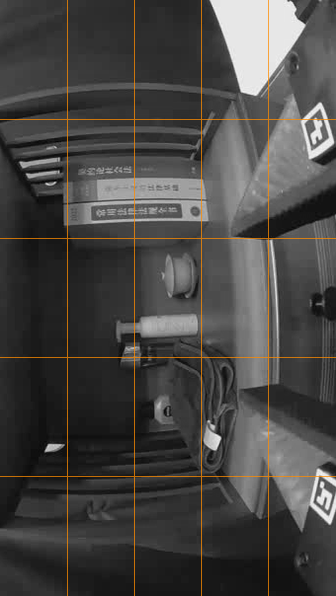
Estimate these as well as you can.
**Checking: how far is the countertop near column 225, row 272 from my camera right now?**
547 millimetres

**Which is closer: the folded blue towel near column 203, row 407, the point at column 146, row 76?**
the folded blue towel near column 203, row 407

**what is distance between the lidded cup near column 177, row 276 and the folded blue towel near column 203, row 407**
299 millimetres

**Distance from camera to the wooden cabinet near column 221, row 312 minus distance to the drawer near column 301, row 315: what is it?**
177 millimetres

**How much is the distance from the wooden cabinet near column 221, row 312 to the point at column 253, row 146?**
290 millimetres

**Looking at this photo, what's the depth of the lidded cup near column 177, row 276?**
702 millimetres

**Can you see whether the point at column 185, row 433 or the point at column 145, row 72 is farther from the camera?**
the point at column 145, row 72

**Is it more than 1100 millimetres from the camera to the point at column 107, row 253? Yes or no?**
no

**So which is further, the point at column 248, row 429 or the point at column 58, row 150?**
the point at column 58, row 150

